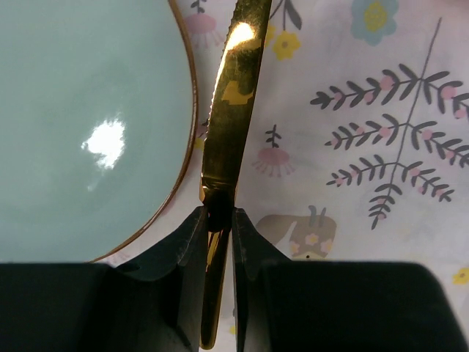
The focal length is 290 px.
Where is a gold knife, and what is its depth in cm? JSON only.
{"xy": [239, 66], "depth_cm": 12.5}
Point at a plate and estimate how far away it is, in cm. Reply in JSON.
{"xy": [98, 100], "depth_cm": 15.4}
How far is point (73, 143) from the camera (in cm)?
16.1
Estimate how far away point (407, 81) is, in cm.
15.3
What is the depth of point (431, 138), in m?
0.161
